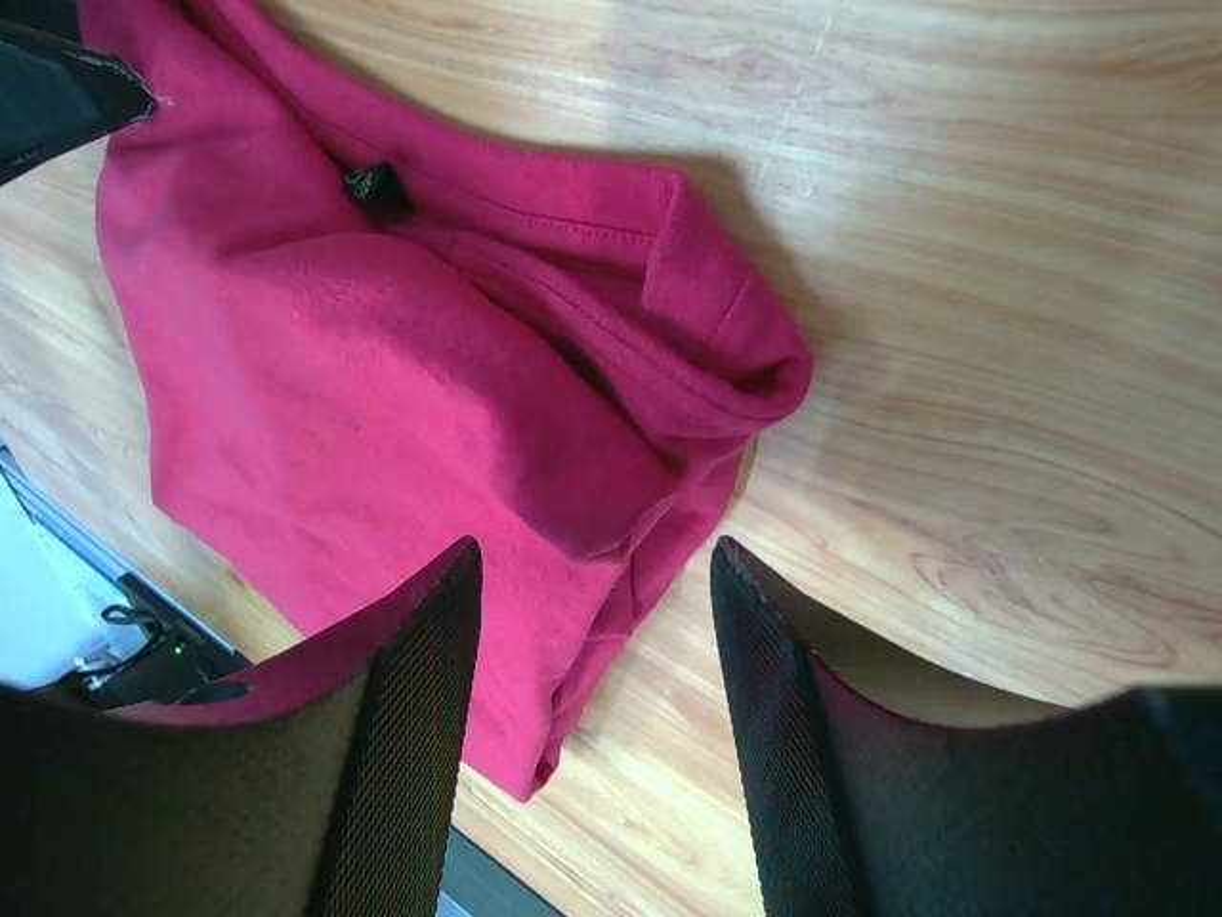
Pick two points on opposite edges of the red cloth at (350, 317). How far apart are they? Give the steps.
Physical size ≈ 18.1 cm
Edges: (108, 155), (694, 549)
Size in pixels = √((694 − 108)² + (549 − 155)²) = 706 px
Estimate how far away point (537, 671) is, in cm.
19.7
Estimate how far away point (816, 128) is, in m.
0.119
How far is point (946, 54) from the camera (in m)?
0.104
